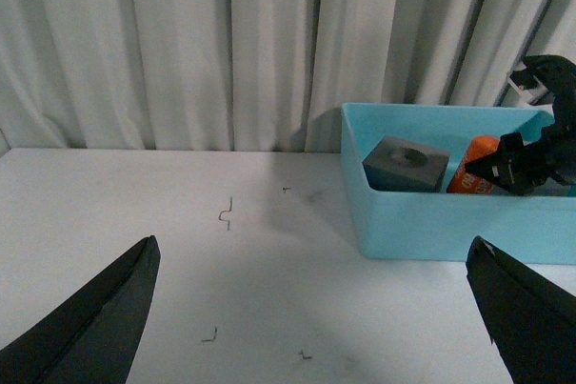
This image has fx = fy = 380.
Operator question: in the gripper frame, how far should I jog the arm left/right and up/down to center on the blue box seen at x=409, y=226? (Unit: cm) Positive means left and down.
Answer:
-14.3, 19.8
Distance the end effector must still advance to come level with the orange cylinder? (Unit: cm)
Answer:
30.4
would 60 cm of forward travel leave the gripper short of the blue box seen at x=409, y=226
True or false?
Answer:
false
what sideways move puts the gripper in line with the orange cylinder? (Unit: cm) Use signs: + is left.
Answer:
-22.6
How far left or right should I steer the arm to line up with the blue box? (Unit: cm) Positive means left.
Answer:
-14.3
